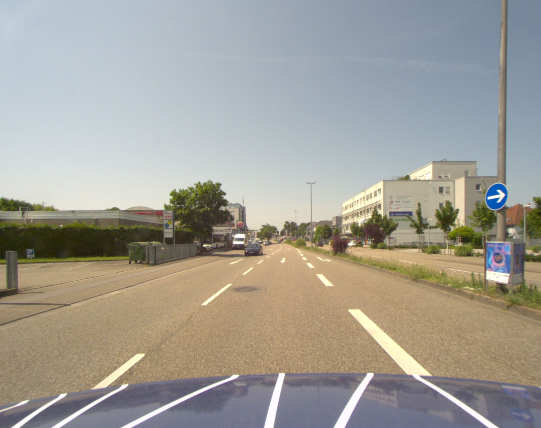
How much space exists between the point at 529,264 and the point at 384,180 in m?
42.2

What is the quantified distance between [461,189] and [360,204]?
23735 millimetres

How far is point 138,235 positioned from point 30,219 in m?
11.8

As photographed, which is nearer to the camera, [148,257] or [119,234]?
[148,257]

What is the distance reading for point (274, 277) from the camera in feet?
37.3

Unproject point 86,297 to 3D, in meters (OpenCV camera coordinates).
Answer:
(-5.74, 2.64, 8.21)

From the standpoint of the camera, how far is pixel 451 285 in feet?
22.5

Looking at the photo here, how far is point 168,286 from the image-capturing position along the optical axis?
1009 cm

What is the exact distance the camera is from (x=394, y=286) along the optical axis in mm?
8449

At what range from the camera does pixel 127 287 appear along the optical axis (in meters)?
9.96

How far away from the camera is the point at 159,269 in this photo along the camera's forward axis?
1572cm

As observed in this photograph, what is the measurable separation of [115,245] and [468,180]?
201 ft

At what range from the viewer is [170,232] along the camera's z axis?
23.8m

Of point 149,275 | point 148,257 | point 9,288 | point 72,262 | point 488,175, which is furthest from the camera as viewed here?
point 488,175

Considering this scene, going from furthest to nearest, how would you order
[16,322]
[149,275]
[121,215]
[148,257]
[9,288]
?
[121,215] → [148,257] → [149,275] → [9,288] → [16,322]

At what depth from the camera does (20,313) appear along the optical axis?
640 cm

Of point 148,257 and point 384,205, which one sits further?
point 384,205

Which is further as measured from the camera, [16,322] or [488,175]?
[488,175]

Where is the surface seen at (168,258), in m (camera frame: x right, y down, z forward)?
(-7.39, 3.30, 19.28)

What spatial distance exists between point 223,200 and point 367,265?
61.6 feet

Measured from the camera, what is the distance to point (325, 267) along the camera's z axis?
15.1m

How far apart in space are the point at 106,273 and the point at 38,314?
8127 mm

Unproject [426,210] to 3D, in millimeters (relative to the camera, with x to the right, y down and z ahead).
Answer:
(33350, -652, 54558)
